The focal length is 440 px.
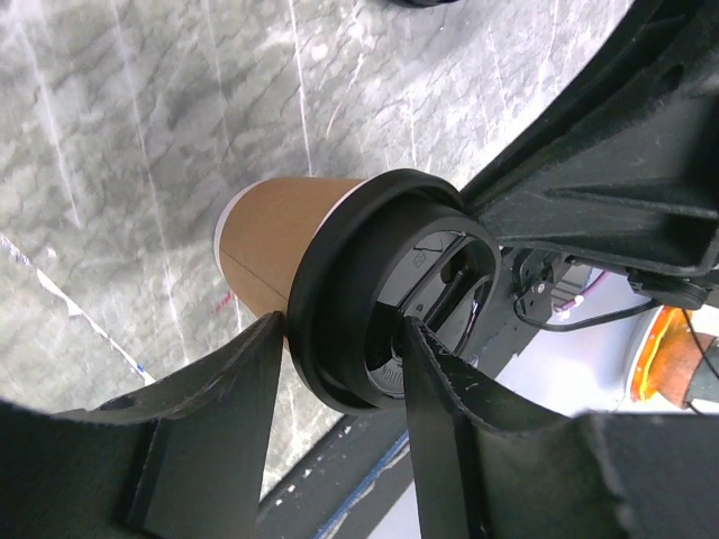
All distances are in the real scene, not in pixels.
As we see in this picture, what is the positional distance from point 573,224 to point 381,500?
11.51 inches

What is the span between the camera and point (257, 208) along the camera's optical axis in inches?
6.77

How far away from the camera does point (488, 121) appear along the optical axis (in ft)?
1.010

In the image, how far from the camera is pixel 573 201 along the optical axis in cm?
14.4

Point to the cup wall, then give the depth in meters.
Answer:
(270, 241), 0.155 meters

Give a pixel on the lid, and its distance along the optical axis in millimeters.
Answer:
(388, 282), 129 millimeters

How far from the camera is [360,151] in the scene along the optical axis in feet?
0.796

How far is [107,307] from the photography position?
182 millimetres

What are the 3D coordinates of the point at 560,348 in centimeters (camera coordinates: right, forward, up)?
(23.8, 51.5, -9.0)

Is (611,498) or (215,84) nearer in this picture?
(611,498)

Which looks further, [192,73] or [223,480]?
[192,73]

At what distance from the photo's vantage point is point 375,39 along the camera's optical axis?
8.97 inches

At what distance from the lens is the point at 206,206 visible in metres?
0.196

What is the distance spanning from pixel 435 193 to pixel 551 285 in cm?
33.5

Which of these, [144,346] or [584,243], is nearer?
[584,243]

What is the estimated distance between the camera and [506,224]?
0.156m

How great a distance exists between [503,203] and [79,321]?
171 mm

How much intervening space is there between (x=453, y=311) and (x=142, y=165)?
0.134 metres

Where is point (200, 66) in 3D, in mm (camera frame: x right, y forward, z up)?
(-64, 178, 84)
